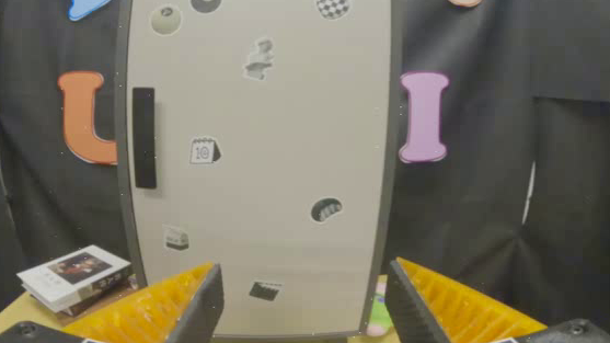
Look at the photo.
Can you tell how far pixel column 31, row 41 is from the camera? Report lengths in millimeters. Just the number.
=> 904
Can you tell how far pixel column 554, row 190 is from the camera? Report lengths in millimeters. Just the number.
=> 1027
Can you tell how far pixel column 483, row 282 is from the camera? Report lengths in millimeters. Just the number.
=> 1217
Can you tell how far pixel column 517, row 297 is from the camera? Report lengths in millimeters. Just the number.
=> 1157
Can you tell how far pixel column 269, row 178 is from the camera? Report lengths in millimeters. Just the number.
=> 504
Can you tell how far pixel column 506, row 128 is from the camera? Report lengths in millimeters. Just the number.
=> 1081
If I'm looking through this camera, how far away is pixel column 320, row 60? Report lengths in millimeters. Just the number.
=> 466
